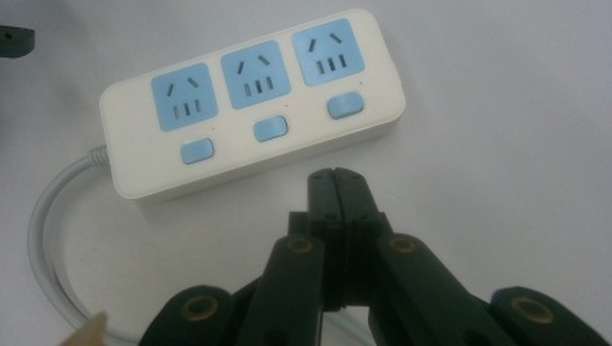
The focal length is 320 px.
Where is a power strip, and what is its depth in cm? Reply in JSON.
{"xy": [293, 94], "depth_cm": 17.1}
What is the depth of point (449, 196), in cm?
18.7
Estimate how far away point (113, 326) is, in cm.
18.8
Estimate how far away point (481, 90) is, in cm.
19.5
